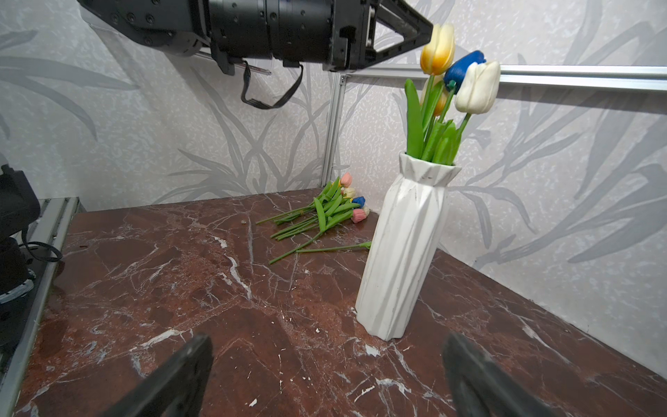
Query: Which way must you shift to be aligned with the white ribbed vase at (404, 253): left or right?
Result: right
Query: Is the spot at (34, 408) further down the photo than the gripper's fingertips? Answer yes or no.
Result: yes
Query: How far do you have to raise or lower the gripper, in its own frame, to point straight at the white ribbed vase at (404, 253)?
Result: down: 8.8cm
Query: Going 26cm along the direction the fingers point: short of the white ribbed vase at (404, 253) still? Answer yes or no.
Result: no
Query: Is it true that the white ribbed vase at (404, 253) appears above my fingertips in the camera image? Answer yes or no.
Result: yes
